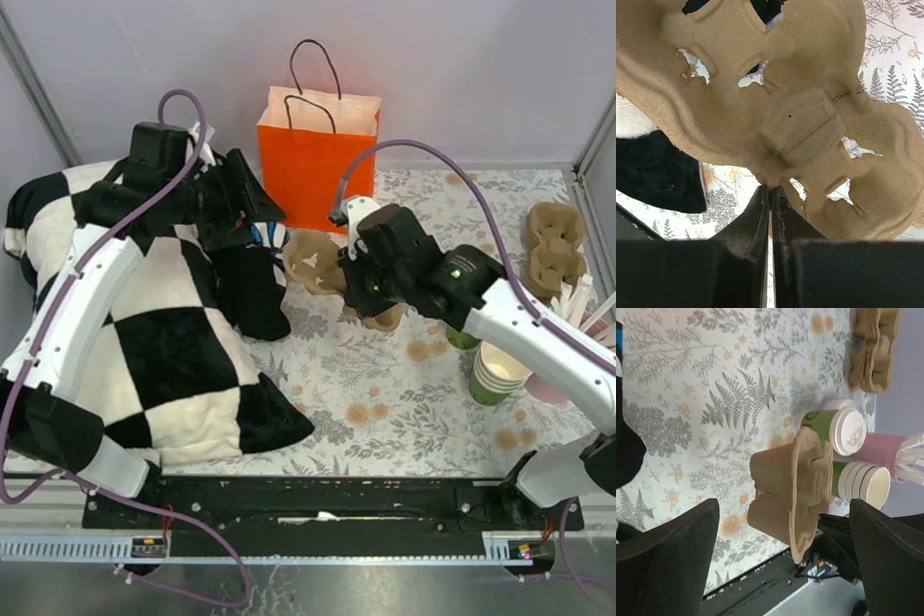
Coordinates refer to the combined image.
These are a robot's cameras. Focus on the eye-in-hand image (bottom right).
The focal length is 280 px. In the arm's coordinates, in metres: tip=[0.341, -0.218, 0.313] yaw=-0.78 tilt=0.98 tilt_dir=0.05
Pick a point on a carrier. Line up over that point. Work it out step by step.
Carrier: pixel (792, 488)
Spot straight below the gripper: (631, 447)
Gap right in the picture ≈ 0.031 m
Gap up in the picture ≈ -0.006 m
Picture right, in the arm's axes = (cos(yaw), sin(yaw)) = (cos(-0.78), sin(-0.78)) = (0.711, -0.703)
Picture up, in the arm's axes = (-sin(yaw), cos(yaw)) = (0.703, 0.711)
Move = gap right × picture right + gap up × picture up = 0.031 × (0.711, -0.703) + (-0.006) × (0.703, 0.711) = (0.018, -0.026) m
New position = tip + move = (0.341, -0.218) + (0.018, -0.026) = (0.359, -0.244) m
Length of the move = √(0.018² + (-0.026)²) = 0.032 m
Lined up to begin with (within 0.02 m)? 0.032 ≥ 0.02, so no
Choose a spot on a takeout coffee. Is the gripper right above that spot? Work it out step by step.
Takeout coffee: pixel (839, 427)
Spot straight below the gripper: (631, 447)
Gap right in the picture ≈ 0.309 m
Gap up in the picture ≈ 0.013 m
Picture right, in the arm's axes = (cos(yaw), sin(yaw)) = (cos(-0.78), sin(-0.78)) = (0.711, -0.703)
Picture up, in the arm's axes = (-sin(yaw), cos(yaw)) = (0.703, 0.711)
Move = gap right × picture right + gap up × picture up = 0.309 × (0.711, -0.703) + 0.013 × (0.703, 0.711) = (0.229, -0.208) m
New position = tip + move = (0.341, -0.218) + (0.229, -0.208) = (0.570, -0.426) m
Length of the move = √(0.229² + (-0.208)²) = 0.309 m
Lined up (within 0.02 m)? 0.309 ≥ 0.02, so no
